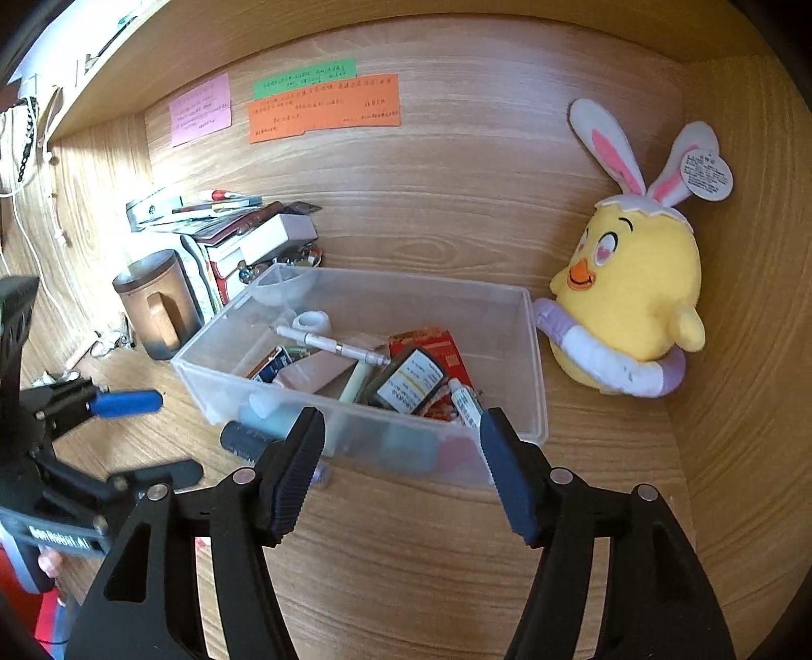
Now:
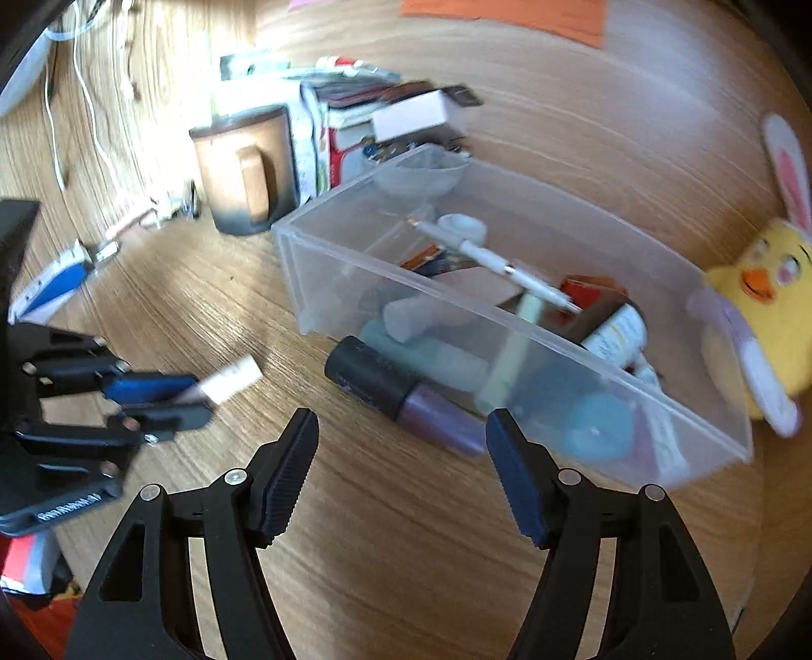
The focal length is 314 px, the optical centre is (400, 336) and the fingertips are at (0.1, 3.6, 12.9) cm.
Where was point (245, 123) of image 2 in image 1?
[148, 277]
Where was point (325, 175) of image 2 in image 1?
[217, 298]
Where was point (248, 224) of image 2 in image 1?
[168, 351]
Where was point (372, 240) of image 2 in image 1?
[247, 350]
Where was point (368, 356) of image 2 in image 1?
[242, 431]
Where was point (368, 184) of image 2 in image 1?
[238, 307]
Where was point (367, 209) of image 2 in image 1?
[241, 326]
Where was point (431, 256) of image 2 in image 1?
[273, 357]
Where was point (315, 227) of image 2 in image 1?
[202, 352]
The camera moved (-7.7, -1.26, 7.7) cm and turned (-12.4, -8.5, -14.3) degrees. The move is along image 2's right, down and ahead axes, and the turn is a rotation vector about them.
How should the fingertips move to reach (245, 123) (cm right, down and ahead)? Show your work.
In image 1: (148, 277)
Lens distortion: too large to triangulate
Estimated depth ≈ 17.5 cm
Right of the camera ≈ -11.7 cm
Down from the camera ≈ -16.1 cm
From the fingertips = (right, down, depth) - fingertips = (-11.7, -16.1, 17.5) - (0.1, 3.6, 12.9) = (-11.8, -19.7, 4.6) cm
Would closing now pinch that exact spot? no
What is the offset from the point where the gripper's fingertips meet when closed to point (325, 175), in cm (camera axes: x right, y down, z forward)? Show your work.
In image 1: (217, 298)
Lens distortion: too large to triangulate
Estimated depth ≈ 28.2 cm
Right of the camera ≈ -7.6 cm
Down from the camera ≈ -16.3 cm
From the fingertips = (right, down, depth) - fingertips = (-7.6, -16.3, 28.2) - (0.1, 3.6, 12.9) = (-7.7, -19.9, 15.3) cm
Would closing now pinch that exact spot? no
